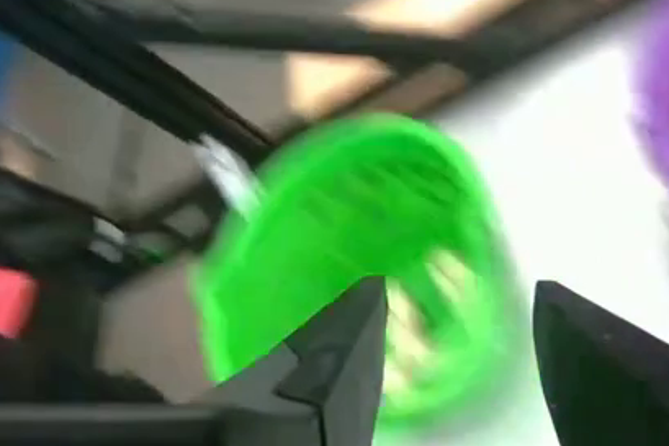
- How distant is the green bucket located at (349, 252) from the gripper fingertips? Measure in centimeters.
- 25.3 centimeters
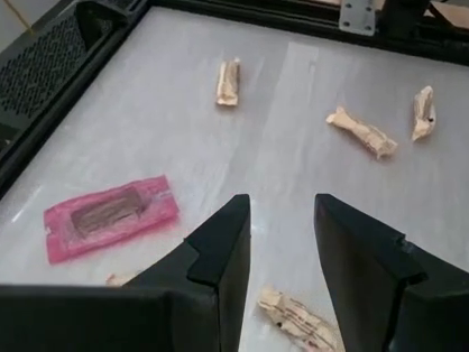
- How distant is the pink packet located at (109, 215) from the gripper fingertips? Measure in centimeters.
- 25.3 centimeters
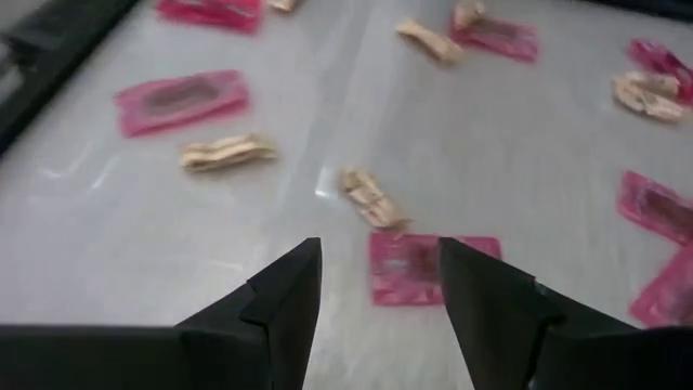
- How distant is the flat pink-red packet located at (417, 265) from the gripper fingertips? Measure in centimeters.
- 16.9 centimeters
